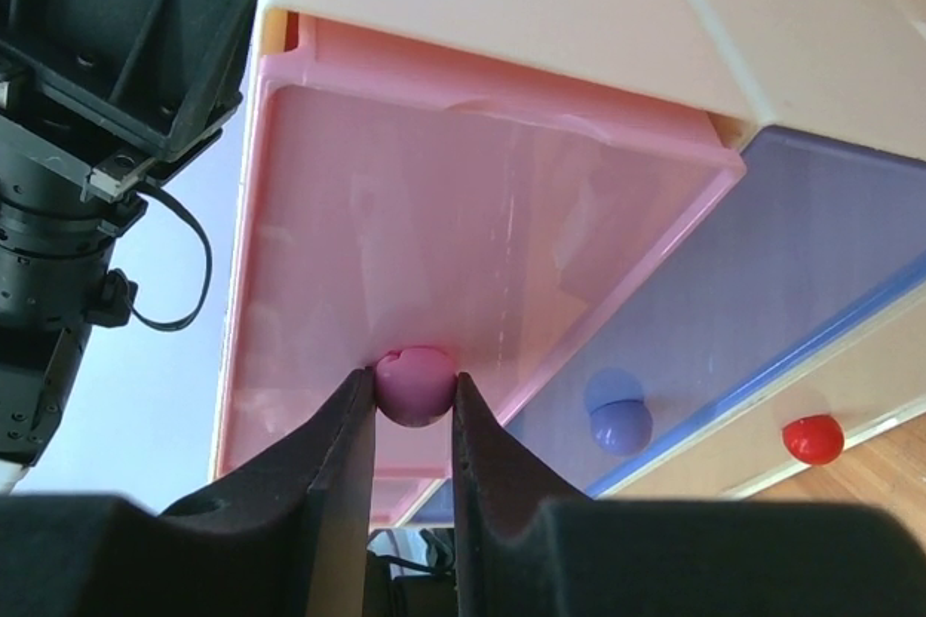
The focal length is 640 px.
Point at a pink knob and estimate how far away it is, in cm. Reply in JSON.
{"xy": [414, 371], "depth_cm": 13.1}
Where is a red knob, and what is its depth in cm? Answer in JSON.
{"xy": [812, 436], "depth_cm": 22.1}
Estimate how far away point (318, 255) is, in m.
0.10
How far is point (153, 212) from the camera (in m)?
0.68
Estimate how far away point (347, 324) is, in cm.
12.1
